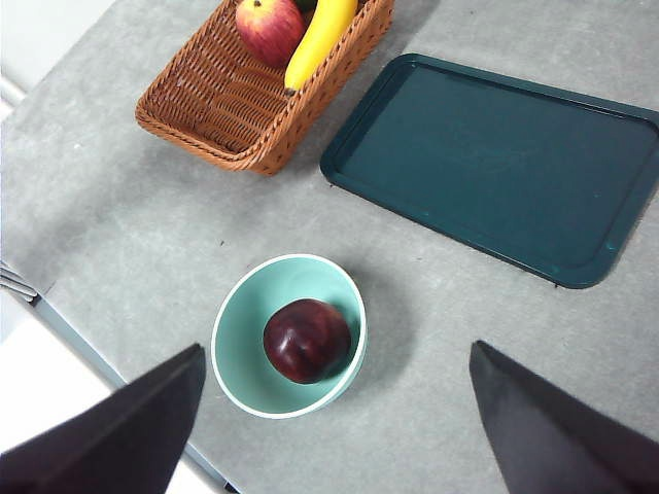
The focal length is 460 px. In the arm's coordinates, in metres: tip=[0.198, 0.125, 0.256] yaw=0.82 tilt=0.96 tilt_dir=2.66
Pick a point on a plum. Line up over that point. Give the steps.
Plum: pixel (306, 341)
Spot straight below the gripper: (460, 459)
Offset right in the image ≈ -0.085 m
Offset up in the image ≈ 0.067 m
Image right, in the arm's axes = (cos(yaw), sin(yaw)) = (cos(0.82), sin(0.82)) = (0.682, 0.731)
Image up, in the arm's axes = (-sin(yaw), cos(yaw)) = (-0.731, 0.682)
Move = offset right · image right + offset up · image up = -0.085 · (0.682, 0.731) + 0.067 · (-0.731, 0.682) = (-0.107, -0.016) m
Goal = tip + move = (0.198, 0.125) + (-0.107, -0.016) = (0.091, 0.109) m
Distance to move = √((-0.107)² + (-0.016)²) = 0.108 m
Lined up to begin with (within 0.02 m)? 0.108 ≥ 0.02, so no
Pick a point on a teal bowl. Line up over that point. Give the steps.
Teal bowl: pixel (239, 351)
Spot straight below the gripper: (460, 459)
Offset right in the image ≈ -0.150 m
Offset up in the image ≈ 0.074 m
Image right, in the arm's axes = (cos(yaw), sin(yaw)) = (cos(0.82), sin(0.82)) = (0.682, 0.731)
Image up, in the arm's axes = (-sin(yaw), cos(yaw)) = (-0.731, 0.682)
Move = offset right · image right + offset up · image up = -0.150 · (0.682, 0.731) + 0.074 · (-0.731, 0.682) = (-0.156, -0.059) m
Goal = tip + move = (0.198, 0.125) + (-0.156, -0.059) = (0.042, 0.066) m
Distance to move = √((-0.156)² + (-0.059)²) = 0.167 m
Lined up to begin with (within 0.02 m)? 0.167 ≥ 0.02, so no
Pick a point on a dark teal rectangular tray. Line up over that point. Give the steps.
Dark teal rectangular tray: pixel (494, 166)
Spot straight below the gripper: (460, 459)
Offset right in the image ≈ 0.059 m
Offset up in the image ≈ 0.224 m
Image right, in the arm's axes = (cos(yaw), sin(yaw)) = (cos(0.82), sin(0.82)) = (0.682, 0.731)
Image up, in the arm's axes = (-sin(yaw), cos(yaw)) = (-0.731, 0.682)
Move = offset right · image right + offset up · image up = 0.059 · (0.682, 0.731) + 0.224 · (-0.731, 0.682) = (-0.124, 0.196) m
Goal = tip + move = (0.198, 0.125) + (-0.124, 0.196) = (0.074, 0.321) m
Distance to move = √((-0.124)² + 0.196²) = 0.232 m
Lined up to begin with (within 0.02 m)? 0.232 ≥ 0.02, so no
